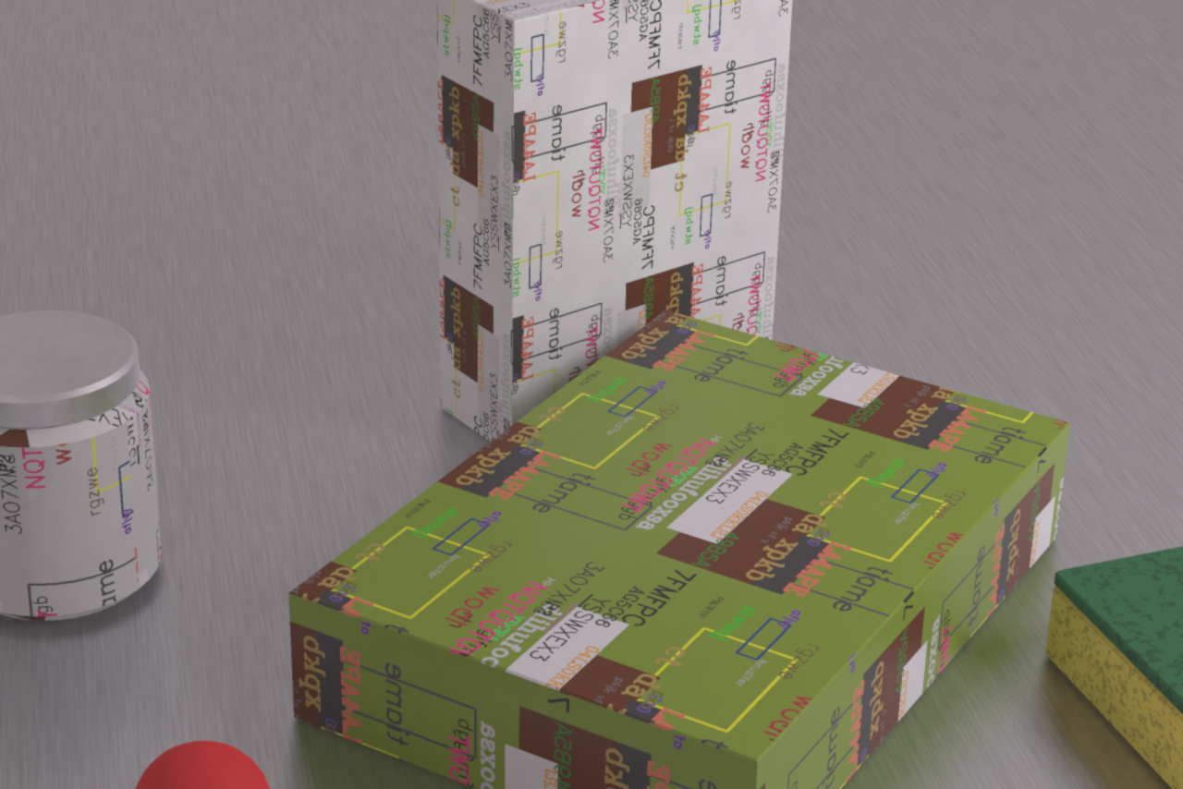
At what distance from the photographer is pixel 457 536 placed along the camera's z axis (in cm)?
100.6

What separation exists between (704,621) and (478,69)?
0.960 ft

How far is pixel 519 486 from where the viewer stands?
104.2cm

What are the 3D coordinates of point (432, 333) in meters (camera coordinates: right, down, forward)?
(-0.081, -0.031, 1.295)

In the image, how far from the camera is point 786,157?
4.944ft

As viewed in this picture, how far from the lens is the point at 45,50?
1.64 metres

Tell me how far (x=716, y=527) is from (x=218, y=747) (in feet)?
0.75

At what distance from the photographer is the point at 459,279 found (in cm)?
117.7

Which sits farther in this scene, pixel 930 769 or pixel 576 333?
pixel 576 333

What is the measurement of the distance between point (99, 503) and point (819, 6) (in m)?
0.85

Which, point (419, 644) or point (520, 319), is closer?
point (419, 644)

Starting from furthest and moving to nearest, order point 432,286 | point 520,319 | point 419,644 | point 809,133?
point 809,133, point 432,286, point 520,319, point 419,644

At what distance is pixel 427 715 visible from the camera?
3.136ft

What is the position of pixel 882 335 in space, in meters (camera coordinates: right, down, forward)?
(0.149, -0.030, 1.302)

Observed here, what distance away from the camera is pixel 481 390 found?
3.899 feet

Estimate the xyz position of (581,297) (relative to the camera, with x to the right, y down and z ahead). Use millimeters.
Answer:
(-4, -44, 1170)

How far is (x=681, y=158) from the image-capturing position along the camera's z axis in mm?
1174

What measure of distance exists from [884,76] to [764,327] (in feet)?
1.40

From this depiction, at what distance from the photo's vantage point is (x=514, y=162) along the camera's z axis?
1113mm

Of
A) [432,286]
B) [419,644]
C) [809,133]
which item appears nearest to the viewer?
[419,644]

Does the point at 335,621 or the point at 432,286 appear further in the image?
the point at 432,286

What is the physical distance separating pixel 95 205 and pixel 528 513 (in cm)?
50.0

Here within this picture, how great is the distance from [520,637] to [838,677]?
0.388ft
